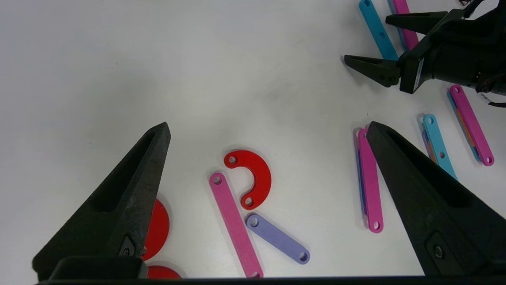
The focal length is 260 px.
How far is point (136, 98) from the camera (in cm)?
28.2
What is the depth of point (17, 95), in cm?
25.7
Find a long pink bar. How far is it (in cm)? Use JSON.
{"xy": [368, 161], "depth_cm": 32.3}
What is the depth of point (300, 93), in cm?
32.7
